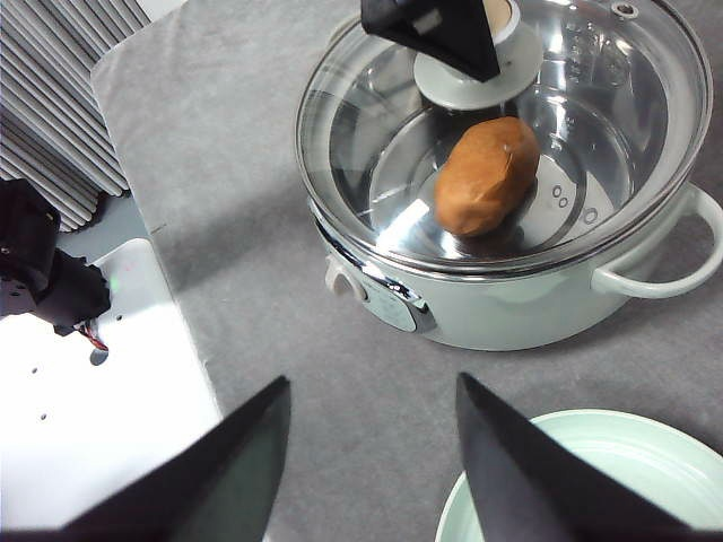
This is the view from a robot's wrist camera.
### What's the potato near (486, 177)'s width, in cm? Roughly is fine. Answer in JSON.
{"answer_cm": 6}

